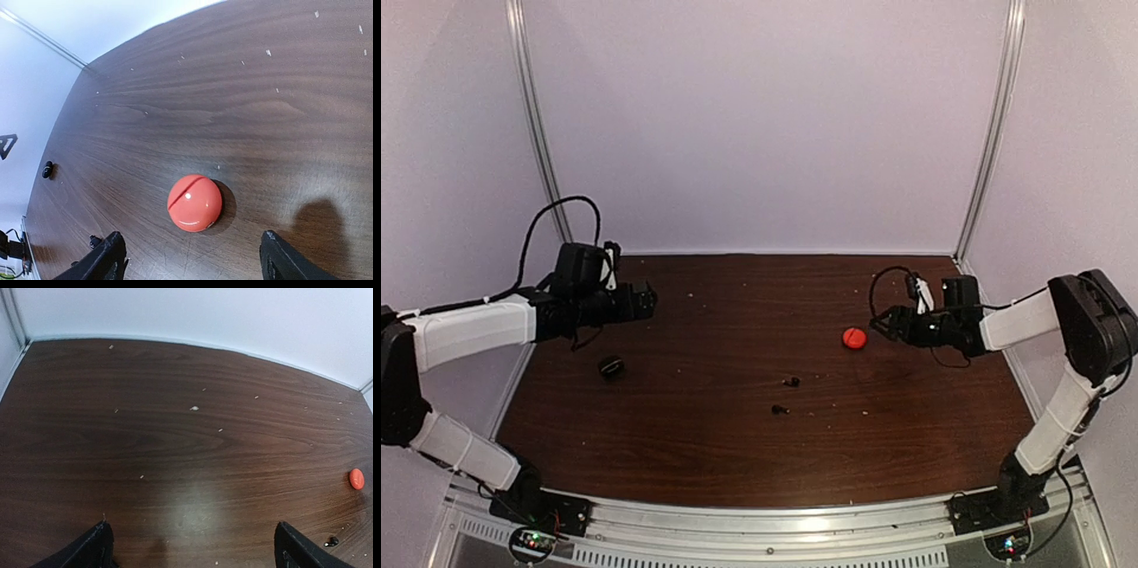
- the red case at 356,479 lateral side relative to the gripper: right
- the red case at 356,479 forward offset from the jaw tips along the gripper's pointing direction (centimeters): 20
